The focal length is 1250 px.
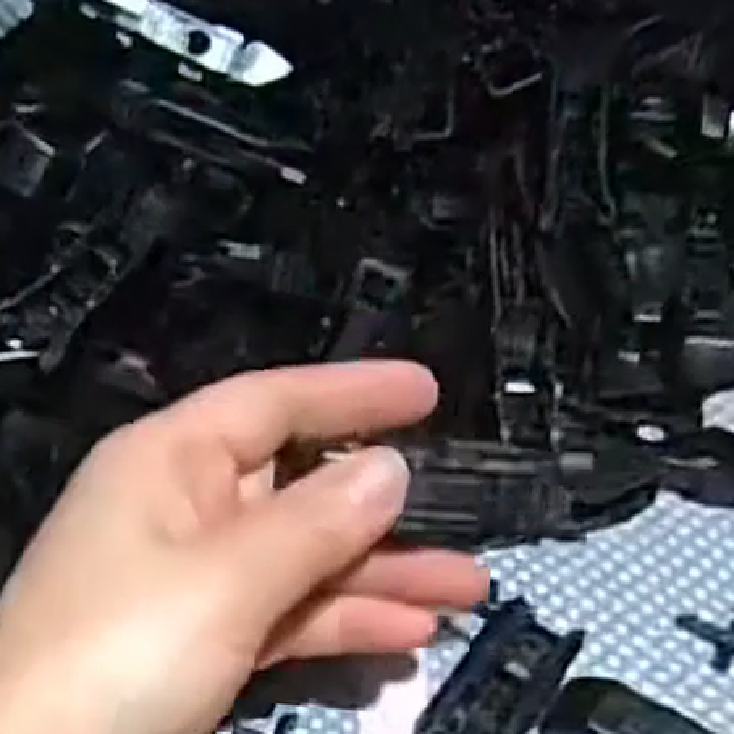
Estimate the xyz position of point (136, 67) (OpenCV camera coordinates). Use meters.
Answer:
(-0.066, -0.086, 0.363)

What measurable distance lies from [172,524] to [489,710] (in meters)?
0.113

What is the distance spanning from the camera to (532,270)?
14.82 inches

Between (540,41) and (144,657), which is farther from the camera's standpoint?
(540,41)

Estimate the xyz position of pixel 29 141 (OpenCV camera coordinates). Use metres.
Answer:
(-0.093, -0.062, 0.345)

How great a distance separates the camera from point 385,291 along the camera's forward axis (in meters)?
0.342

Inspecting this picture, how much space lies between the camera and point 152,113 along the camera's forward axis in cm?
36.2

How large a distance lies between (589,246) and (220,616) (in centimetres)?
19.1

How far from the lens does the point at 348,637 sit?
27.7 cm

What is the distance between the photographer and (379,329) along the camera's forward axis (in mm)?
342

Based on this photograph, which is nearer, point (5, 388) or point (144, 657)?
point (144, 657)

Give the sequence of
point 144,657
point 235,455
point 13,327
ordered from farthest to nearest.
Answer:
point 13,327 > point 235,455 > point 144,657

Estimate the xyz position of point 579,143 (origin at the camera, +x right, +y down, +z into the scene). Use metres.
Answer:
(0.060, -0.064, 0.383)

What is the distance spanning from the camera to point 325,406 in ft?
0.912

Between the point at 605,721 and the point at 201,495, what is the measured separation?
0.402 feet

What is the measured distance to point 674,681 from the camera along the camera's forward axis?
0.330 meters

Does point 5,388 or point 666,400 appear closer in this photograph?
point 5,388

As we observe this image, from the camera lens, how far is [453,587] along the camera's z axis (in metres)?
0.281

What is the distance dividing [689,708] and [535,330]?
11.3 cm

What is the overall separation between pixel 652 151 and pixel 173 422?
19.8 cm

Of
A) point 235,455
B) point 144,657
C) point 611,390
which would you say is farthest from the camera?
point 611,390

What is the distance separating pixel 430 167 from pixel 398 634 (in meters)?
0.155

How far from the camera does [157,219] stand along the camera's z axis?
352 mm
